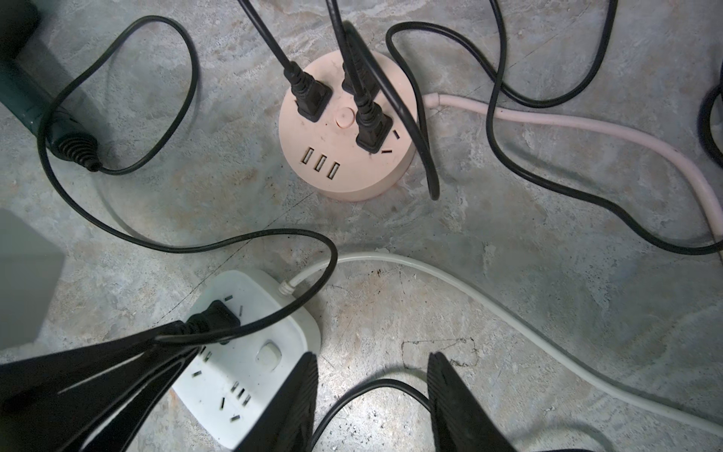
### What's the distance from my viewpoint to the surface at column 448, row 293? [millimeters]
Around 194 mm.

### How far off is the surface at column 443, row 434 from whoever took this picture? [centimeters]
It's roughly 7.9 cm from the lens.

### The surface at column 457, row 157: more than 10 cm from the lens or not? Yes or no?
Yes.

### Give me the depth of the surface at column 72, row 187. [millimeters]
I'd say 263 mm.

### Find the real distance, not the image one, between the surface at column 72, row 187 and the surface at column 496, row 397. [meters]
roughly 0.432 m

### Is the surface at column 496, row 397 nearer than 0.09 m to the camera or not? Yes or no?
No.

